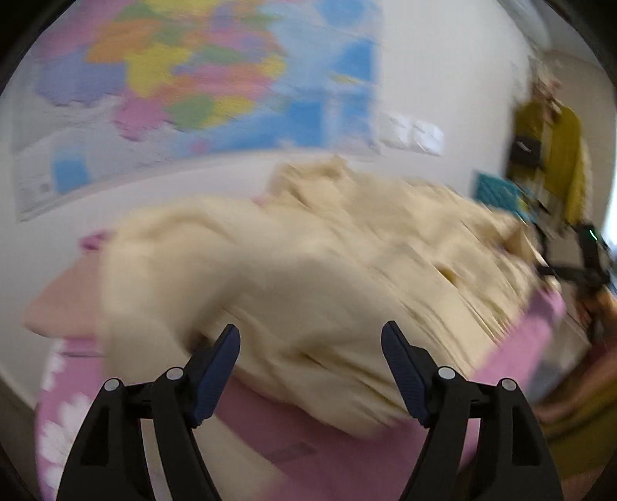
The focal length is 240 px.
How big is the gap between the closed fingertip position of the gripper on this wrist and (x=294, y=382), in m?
0.071

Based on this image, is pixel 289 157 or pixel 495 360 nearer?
pixel 495 360

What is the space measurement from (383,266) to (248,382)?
215 mm

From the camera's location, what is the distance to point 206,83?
0.325 metres

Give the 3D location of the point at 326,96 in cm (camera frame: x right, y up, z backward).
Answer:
(4.0, 36.9, -44.0)

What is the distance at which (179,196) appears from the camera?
0.418m

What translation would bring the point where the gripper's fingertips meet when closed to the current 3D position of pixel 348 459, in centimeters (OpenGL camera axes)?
(3.1, -12.1, -0.5)

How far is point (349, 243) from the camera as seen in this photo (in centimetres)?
32.4

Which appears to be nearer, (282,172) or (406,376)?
(406,376)

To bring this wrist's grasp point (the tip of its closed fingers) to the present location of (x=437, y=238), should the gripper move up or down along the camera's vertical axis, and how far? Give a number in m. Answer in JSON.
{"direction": "up", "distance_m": 0.074}

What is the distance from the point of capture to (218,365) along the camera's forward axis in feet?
0.263

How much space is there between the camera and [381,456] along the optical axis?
136 mm

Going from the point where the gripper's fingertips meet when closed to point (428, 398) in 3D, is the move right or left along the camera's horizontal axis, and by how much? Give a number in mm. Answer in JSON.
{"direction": "right", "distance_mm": 39}

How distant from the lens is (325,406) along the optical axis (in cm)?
15.4

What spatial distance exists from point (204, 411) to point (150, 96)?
19.55 inches

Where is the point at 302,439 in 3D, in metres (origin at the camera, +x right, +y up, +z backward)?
(-0.006, -0.144, -0.151)

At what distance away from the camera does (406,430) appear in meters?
0.154

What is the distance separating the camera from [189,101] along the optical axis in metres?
0.332

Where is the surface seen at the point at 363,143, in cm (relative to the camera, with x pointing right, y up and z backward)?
(13.6, 29.6, -53.8)

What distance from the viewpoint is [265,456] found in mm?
135

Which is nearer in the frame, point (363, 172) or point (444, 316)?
point (444, 316)

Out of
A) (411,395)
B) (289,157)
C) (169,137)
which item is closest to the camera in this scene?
(411,395)

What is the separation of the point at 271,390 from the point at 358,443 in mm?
87

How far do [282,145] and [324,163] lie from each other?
111mm

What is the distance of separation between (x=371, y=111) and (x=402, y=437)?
63.6 cm

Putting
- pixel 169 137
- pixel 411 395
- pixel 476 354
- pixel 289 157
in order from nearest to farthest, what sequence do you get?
pixel 411 395 < pixel 476 354 < pixel 169 137 < pixel 289 157

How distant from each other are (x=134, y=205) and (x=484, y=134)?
3.948ft
